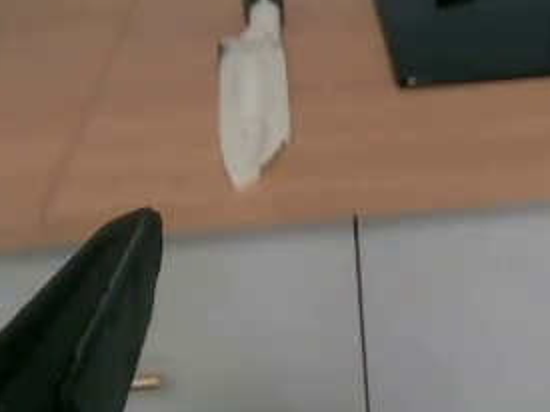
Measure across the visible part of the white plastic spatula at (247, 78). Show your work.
True span ≈ 4.0 cm
Edges: (221, 78), (285, 78)
Span in pixels = 285 - 221 = 64 px
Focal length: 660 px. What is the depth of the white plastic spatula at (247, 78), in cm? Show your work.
Distance from the camera = focal length · true span / span in pixels = 660 · 4.0 / 64 = 41.2 cm
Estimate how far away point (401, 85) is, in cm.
40.6
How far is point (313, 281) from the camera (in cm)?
44.0
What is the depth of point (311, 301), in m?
0.456
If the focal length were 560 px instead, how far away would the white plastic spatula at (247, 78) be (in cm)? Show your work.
Distance from the camera = focal length · true span / span in pixels = 560 · 4.0 / 64 = 35.0 cm
